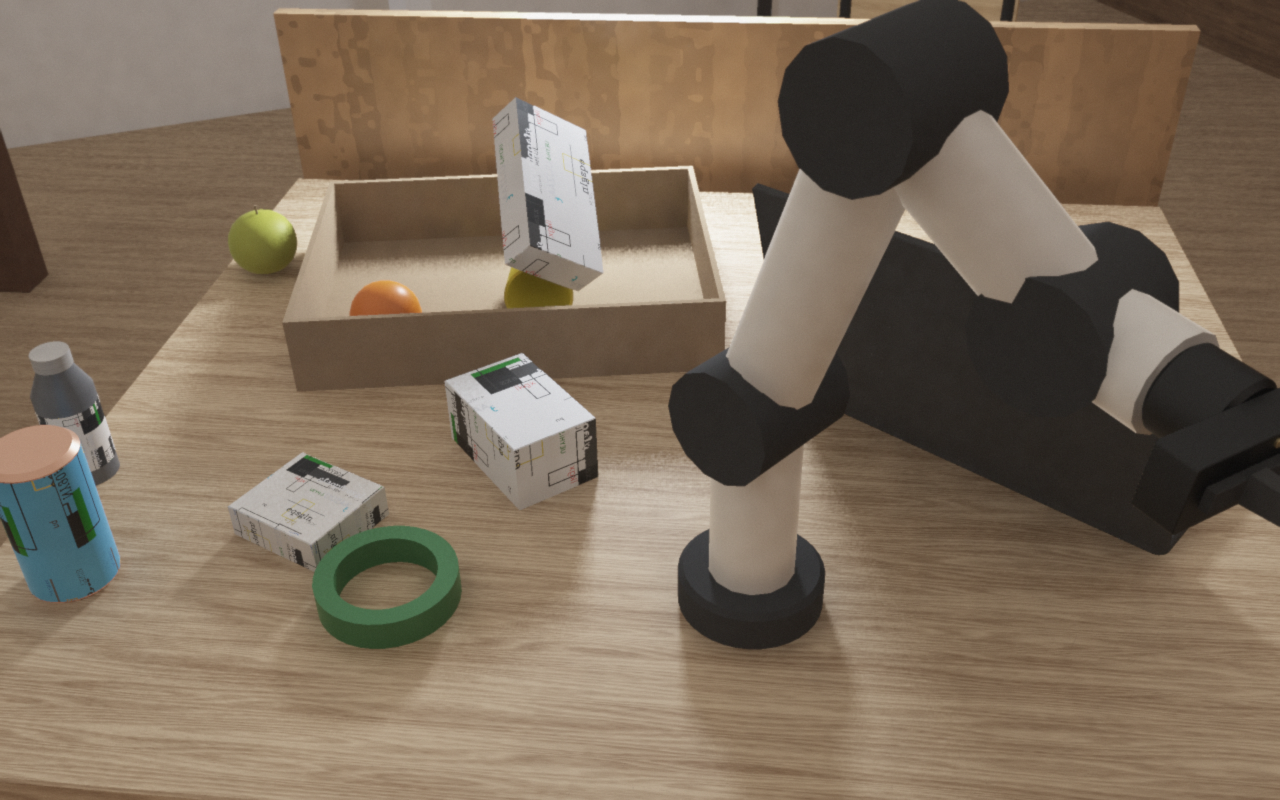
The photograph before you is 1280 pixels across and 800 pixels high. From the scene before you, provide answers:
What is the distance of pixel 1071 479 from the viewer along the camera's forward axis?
0.942 m

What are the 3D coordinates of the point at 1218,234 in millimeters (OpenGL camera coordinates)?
(1570, 449, -3320)

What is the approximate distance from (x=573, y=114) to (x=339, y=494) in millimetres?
690

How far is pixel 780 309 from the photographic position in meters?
0.706

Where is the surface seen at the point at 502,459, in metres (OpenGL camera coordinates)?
(-0.111, -0.048, -0.983)

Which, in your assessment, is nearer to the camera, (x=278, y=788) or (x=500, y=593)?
(x=278, y=788)

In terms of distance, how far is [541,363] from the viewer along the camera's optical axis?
1.138 meters

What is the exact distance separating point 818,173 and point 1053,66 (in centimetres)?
89.3

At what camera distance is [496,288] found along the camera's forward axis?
128.6 centimetres

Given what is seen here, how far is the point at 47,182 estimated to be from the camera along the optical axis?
12.222 feet

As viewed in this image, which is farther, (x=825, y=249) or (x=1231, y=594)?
(x=1231, y=594)

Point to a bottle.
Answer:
[72, 406]

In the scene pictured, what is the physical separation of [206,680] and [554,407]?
13.21 inches

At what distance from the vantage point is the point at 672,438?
106.8cm

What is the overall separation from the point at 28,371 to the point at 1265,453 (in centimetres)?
286.0

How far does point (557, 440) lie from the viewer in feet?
3.205

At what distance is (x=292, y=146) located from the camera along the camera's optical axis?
392.3 centimetres
